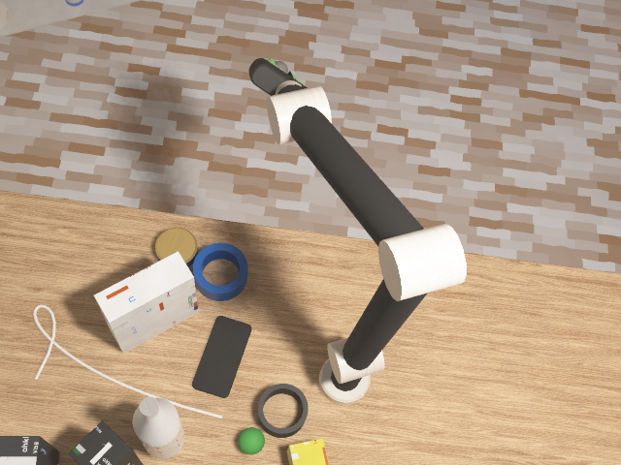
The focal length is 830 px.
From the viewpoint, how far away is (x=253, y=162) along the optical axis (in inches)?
98.51

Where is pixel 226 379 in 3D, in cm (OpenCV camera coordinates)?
(-16.4, 28.7, 162.2)

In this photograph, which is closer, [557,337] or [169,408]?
[169,408]

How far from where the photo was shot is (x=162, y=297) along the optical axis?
1.491 metres

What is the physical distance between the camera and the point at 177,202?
2.428 m

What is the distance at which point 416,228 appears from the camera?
3.266 ft

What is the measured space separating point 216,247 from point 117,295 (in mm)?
279

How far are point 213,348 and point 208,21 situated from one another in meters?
1.395

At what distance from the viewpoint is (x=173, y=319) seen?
1.626m

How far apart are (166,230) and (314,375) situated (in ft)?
1.393

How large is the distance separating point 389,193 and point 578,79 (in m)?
1.906

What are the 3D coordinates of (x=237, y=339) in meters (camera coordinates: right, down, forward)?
(-0.146, 0.214, 1.655)

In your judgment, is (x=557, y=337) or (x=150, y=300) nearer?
(x=150, y=300)

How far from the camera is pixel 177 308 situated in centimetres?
158.5

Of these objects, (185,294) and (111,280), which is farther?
(111,280)

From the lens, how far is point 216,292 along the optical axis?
5.411 ft

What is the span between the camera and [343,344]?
57.30 inches
